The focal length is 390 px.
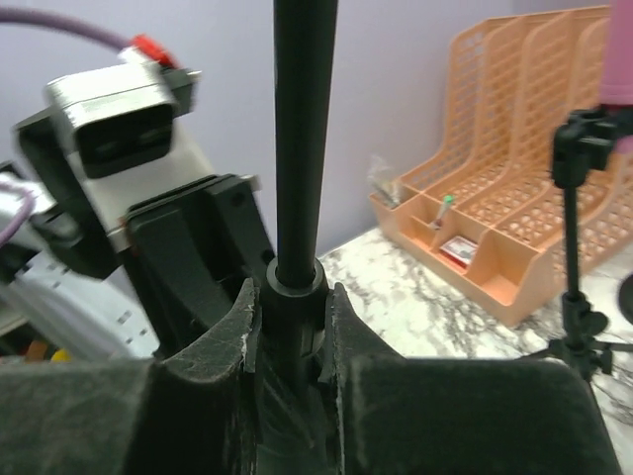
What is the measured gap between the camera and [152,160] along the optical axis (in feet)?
0.598

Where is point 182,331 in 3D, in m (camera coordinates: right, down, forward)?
(-0.067, 0.044, 0.189)

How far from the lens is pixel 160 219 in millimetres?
167

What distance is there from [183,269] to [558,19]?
2.028ft

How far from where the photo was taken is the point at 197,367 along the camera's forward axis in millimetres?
73

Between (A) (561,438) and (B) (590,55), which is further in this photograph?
(B) (590,55)

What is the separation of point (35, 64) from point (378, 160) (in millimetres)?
524

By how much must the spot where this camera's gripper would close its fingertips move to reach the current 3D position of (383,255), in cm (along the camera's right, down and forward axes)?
(12.2, 0.9, 56.3)

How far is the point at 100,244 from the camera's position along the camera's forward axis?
0.227 m

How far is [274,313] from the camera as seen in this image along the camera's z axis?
0.110 meters

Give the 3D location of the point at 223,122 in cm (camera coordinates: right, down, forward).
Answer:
(-16.6, -20.3, 66.3)

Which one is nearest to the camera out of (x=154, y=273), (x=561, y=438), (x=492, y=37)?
(x=561, y=438)

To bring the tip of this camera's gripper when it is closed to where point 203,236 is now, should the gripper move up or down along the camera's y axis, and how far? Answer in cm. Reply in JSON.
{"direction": "up", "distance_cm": 2.2}

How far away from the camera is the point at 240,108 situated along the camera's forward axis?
66.2cm

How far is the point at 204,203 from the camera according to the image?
18.8 cm

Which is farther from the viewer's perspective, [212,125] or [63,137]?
[212,125]

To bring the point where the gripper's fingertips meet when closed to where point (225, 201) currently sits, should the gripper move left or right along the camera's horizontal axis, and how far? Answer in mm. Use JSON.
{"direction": "left", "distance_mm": 39}

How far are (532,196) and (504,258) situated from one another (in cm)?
18.9

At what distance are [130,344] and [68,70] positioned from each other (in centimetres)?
40.5

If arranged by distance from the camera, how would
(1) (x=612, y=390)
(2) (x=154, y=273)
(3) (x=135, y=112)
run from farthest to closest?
(1) (x=612, y=390)
(2) (x=154, y=273)
(3) (x=135, y=112)

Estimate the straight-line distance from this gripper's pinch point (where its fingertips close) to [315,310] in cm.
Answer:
2.9

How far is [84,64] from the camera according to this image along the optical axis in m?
0.558

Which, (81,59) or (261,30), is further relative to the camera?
(261,30)

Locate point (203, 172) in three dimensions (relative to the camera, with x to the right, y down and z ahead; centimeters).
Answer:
(-5.9, -3.4, 19.5)

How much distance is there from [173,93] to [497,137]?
64.6 cm

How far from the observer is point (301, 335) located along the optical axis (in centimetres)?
12.4

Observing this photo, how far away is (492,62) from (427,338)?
44.5cm
